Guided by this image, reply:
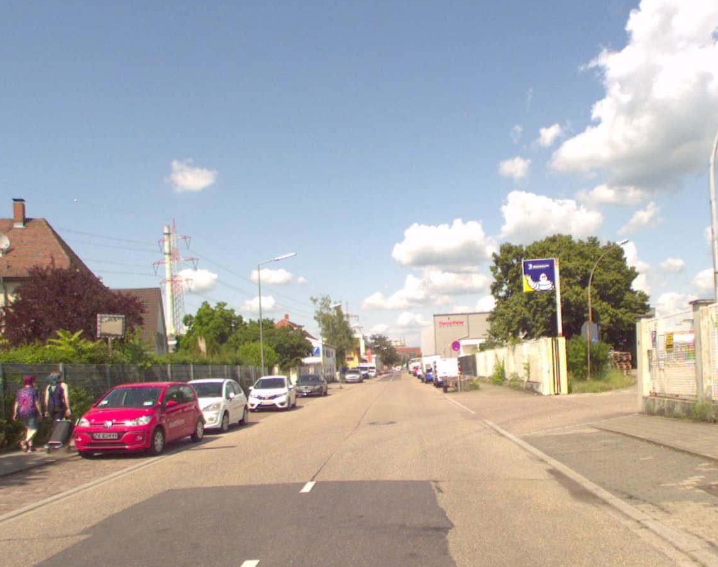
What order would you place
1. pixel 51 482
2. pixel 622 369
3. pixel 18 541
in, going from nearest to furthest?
pixel 18 541, pixel 51 482, pixel 622 369

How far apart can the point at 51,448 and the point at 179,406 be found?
2642 mm

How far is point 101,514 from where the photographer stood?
715 cm

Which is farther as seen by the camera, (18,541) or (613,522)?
(18,541)

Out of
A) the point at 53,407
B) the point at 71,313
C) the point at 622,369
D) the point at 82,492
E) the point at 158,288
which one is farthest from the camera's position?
the point at 158,288

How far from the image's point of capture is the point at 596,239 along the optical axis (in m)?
60.6

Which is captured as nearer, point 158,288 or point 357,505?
point 357,505

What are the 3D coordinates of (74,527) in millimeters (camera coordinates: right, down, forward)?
(-3114, 2658, 6658)

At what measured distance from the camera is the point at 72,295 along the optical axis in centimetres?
3026

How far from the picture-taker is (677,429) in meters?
10.9

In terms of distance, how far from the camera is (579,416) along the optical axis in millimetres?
15656

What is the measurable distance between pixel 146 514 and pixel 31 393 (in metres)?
7.70

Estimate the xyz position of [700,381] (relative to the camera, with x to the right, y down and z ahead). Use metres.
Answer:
(7.05, 1.99, 12.16)

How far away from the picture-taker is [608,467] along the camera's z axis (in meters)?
8.32

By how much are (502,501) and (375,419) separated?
11.8m

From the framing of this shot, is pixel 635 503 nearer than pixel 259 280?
Yes

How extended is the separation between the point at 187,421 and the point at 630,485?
997 cm

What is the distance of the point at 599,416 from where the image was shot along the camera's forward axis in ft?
49.7

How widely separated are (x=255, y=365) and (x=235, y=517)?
3170 cm

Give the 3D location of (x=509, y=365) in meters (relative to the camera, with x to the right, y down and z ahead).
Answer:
(8.72, 4.69, 34.80)

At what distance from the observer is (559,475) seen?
820cm

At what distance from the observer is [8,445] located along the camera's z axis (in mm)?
14007

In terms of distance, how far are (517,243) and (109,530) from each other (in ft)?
170
